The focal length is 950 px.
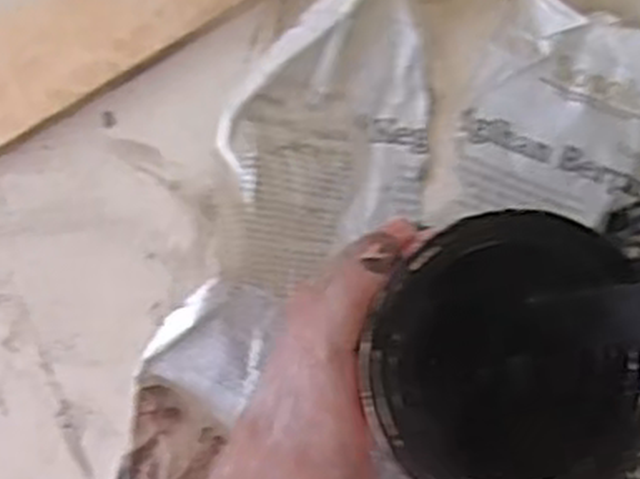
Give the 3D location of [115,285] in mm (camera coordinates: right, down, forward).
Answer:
(-96, 22, 440)

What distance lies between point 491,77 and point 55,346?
0.783 ft

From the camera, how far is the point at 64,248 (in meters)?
0.439

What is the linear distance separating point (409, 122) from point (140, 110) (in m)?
0.128

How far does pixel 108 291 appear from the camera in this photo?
0.440 metres

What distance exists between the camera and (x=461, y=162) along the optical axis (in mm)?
467

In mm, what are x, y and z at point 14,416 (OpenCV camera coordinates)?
(-144, 83, 434)

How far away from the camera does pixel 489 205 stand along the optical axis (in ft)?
1.556

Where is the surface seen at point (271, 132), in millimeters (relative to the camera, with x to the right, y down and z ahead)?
(-22, -47, 431)

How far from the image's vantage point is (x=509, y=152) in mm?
474

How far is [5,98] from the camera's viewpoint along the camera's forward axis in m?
0.423

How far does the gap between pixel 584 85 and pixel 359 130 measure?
0.112m

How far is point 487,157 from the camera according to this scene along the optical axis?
0.471 metres

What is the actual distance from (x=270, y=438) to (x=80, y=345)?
0.425ft

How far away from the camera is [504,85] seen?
466 mm

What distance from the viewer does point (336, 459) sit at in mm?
338
